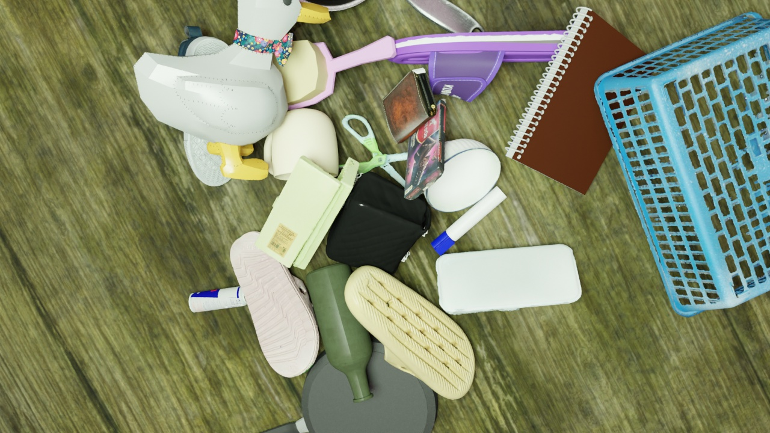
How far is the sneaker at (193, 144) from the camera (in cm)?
84.2
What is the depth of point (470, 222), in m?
0.831
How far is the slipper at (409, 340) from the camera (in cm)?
84.2
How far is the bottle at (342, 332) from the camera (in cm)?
84.5
